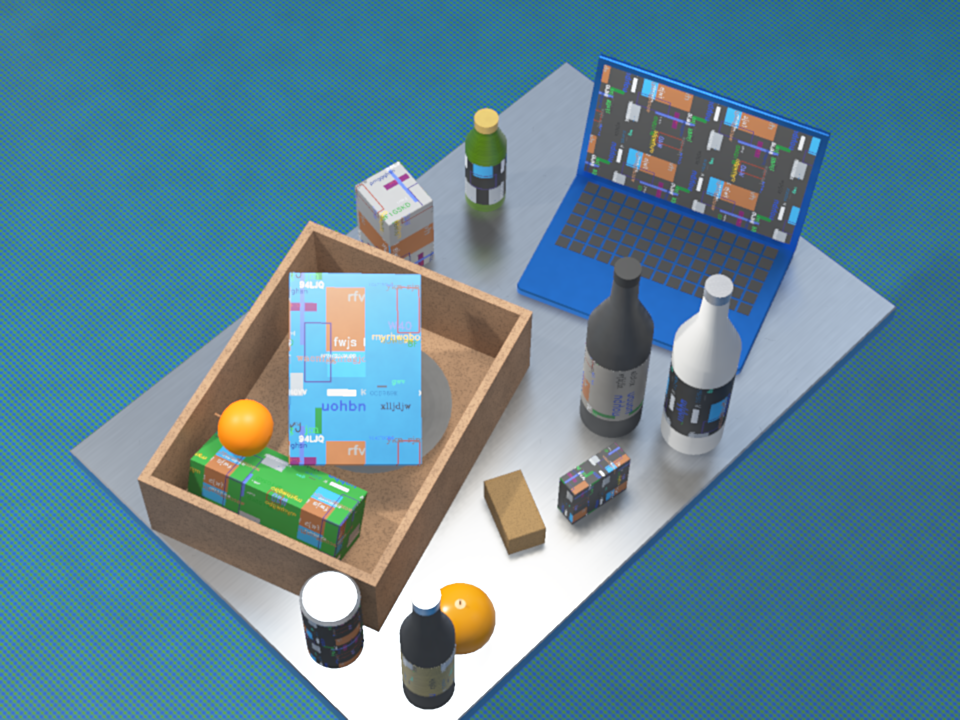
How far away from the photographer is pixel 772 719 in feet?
10.075

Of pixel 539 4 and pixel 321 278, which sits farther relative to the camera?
pixel 539 4

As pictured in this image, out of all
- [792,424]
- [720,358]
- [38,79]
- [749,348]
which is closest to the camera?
[720,358]

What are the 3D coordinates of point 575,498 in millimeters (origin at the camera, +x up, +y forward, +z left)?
(-159, 2260, -109)

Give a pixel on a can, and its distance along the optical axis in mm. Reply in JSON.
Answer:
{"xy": [332, 619], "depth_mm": 2114}

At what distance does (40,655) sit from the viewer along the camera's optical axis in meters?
3.120

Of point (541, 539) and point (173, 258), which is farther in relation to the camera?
point (173, 258)

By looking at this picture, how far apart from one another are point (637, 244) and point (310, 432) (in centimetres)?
52.6

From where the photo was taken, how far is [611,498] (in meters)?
2.331

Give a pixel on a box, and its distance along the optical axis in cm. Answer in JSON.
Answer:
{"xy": [514, 512], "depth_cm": 227.9}

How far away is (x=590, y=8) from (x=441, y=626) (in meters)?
2.066

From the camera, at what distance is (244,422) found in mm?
2226

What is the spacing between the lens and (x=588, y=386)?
2.313 meters

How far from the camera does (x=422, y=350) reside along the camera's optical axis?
2.441 m

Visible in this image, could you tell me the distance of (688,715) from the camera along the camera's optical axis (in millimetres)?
3073

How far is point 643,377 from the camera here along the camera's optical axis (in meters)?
2.291

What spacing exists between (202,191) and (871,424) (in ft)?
4.177

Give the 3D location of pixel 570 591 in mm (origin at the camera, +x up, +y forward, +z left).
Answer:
(-266, 2268, -104)

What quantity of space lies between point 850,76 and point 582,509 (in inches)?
68.65
